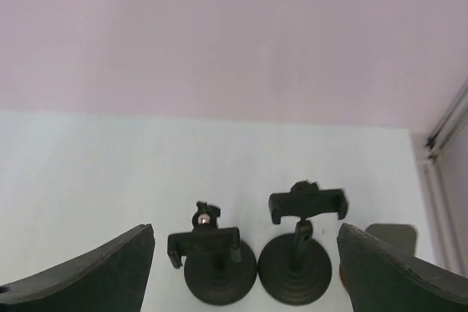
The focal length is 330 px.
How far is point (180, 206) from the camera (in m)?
0.565
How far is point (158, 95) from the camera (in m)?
0.629
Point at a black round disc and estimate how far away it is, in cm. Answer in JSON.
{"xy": [291, 288], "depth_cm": 46.9}
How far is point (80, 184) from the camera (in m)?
0.597
